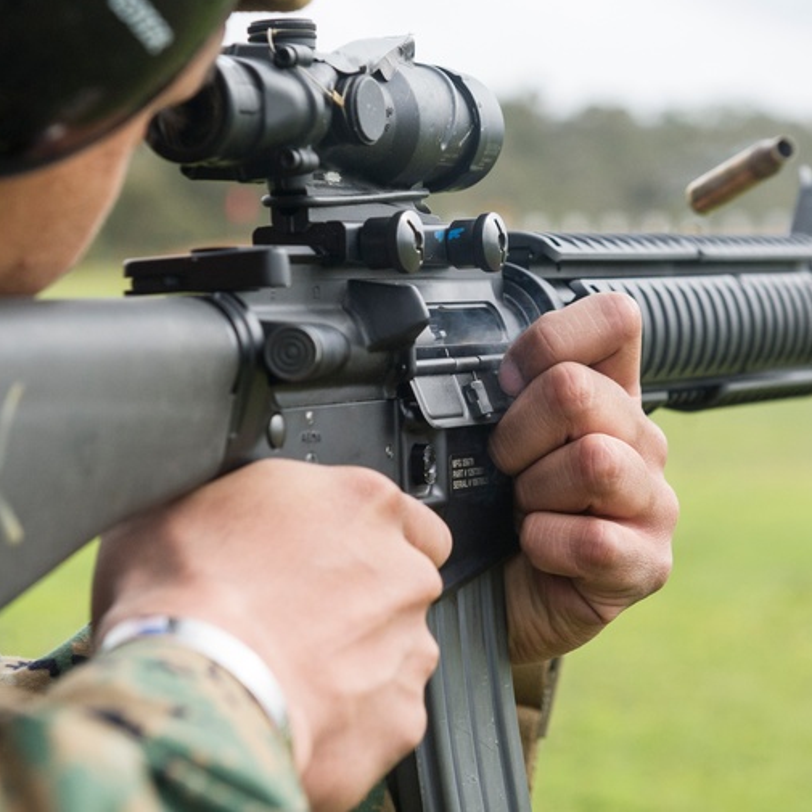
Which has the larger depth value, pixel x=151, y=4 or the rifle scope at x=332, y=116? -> rifle scope at x=332, y=116
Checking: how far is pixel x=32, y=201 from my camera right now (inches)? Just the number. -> 21
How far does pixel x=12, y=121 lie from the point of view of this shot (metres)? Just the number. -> 0.50
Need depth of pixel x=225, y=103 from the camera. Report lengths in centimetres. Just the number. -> 62
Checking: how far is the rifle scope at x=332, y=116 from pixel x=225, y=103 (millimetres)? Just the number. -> 53
